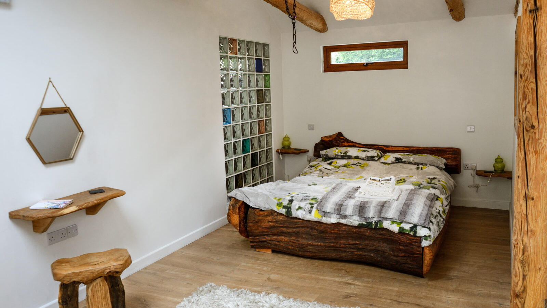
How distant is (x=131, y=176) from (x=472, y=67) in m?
3.86

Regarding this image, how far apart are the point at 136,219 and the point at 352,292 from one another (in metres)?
1.82

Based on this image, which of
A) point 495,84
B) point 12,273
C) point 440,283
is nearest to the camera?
point 12,273

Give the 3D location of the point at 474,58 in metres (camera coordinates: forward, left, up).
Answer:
(4.65, -2.28, 1.09)

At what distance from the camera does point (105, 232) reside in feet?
10.2

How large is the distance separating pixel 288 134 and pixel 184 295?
130 inches

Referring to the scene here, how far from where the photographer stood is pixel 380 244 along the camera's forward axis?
312cm

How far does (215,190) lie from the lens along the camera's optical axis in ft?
14.4

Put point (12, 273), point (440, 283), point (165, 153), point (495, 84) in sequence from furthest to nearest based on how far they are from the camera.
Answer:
point (495, 84), point (165, 153), point (440, 283), point (12, 273)

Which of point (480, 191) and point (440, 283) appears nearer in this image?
point (440, 283)

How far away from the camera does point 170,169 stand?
3750mm

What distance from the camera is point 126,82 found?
10.7ft

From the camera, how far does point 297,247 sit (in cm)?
347

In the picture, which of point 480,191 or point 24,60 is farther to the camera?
point 480,191

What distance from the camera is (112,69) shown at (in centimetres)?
313

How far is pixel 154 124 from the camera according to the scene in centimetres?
355

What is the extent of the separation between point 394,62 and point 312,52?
108cm

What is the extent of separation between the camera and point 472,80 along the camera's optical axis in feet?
15.4

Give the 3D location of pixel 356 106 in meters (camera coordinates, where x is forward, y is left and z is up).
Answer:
(5.34, -1.08, 0.62)

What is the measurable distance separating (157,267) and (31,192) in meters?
1.23

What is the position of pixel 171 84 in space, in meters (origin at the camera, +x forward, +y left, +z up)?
(3.73, 0.93, 0.63)

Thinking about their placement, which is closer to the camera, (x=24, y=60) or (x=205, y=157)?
(x=24, y=60)

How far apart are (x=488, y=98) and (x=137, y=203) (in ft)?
12.9
